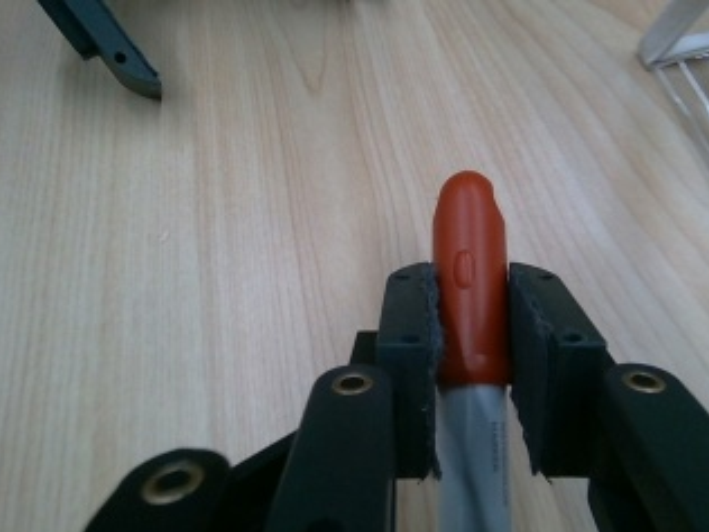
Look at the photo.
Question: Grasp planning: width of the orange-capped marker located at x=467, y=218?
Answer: I'd put it at 1.3 cm.

